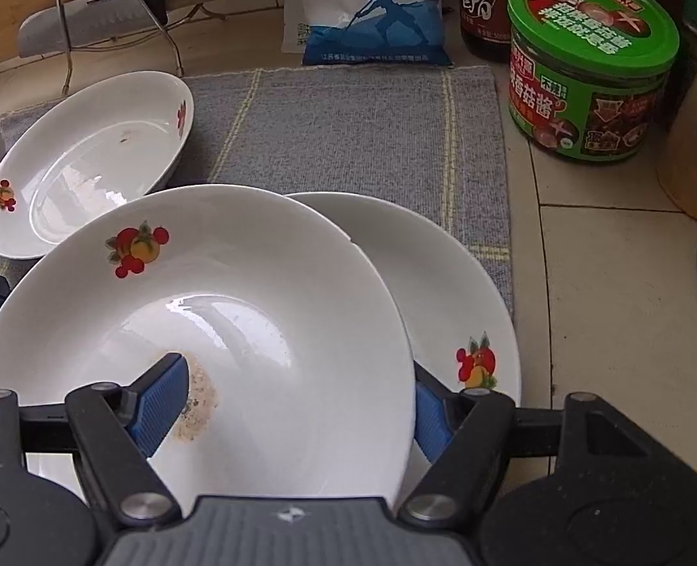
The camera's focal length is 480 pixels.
Comparing the spot at pixel (610, 133) with the spot at pixel (358, 314), the object at greater depth is the spot at pixel (610, 133).
The distance from the camera to the spot at pixel (625, 553) is 0.05 m.
Of the spot at pixel (604, 553) and the spot at pixel (662, 164), the more distant from the viewpoint is the spot at pixel (662, 164).
The distance between the camera and the spot at pixel (461, 380) comes out to 0.19 m.
As the crow flies, the spot at pixel (610, 133) to the spot at pixel (645, 399) is 0.14 m.
Measured from the camera, the spot at pixel (645, 399) is 0.19 m away.
A straight line from the spot at pixel (625, 553) to the spot at pixel (662, 164) would be 0.26 m long.
Going straight from the spot at pixel (358, 314) to the spot at pixel (461, 380) covers 0.07 m.
